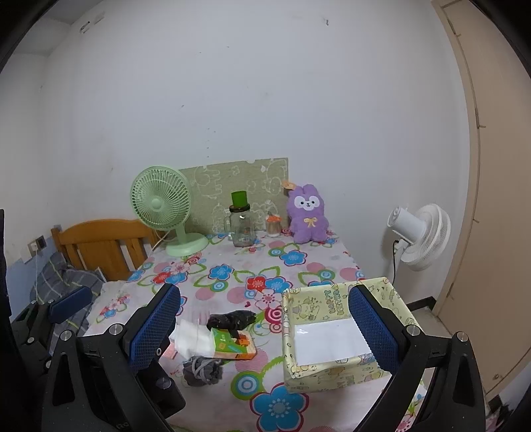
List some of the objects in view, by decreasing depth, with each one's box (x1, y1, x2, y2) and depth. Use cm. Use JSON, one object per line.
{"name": "wooden headboard", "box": [51, 219, 158, 281], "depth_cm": 84.1}
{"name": "small orange-lidded jar", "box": [266, 214, 282, 237], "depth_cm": 75.2}
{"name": "purple plush toy", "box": [286, 184, 329, 244], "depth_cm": 69.7}
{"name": "glass jar", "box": [225, 204, 256, 247], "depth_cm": 68.7}
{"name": "white fan", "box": [387, 204, 450, 271], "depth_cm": 60.9}
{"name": "green desk fan", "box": [130, 166, 208, 257], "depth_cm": 55.5}
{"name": "green orange box", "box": [211, 328, 256, 360], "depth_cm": 28.6}
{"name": "gray cloth bundle", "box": [183, 356, 223, 387], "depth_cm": 24.2}

